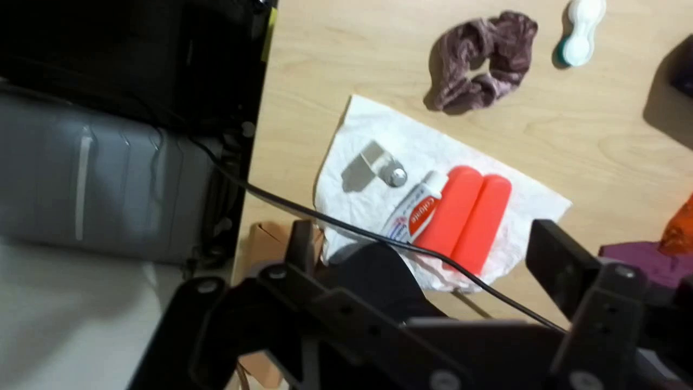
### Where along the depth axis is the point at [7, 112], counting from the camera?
Roughly 82.3 centimeters.

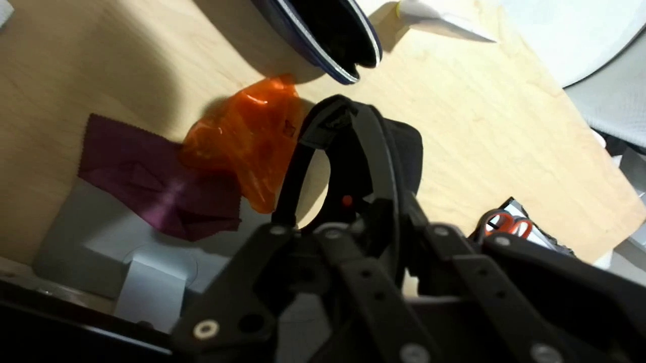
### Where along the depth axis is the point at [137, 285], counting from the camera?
Roughly 41.5 centimeters.

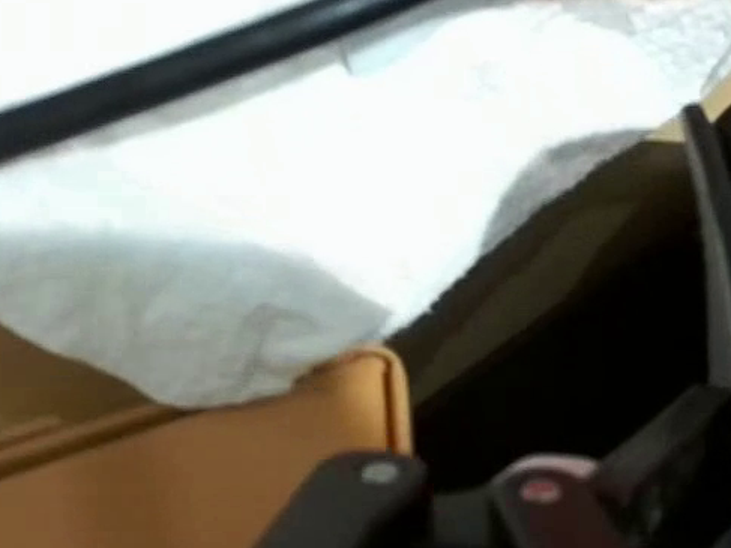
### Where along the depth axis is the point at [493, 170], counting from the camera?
Roughly 21.0 centimeters.

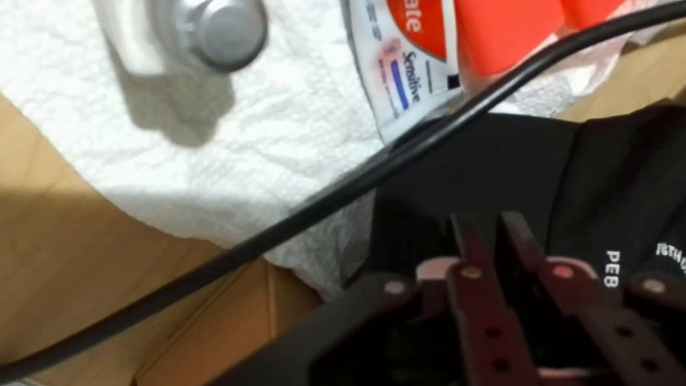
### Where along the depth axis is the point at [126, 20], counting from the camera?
Roughly 11.2 centimeters.

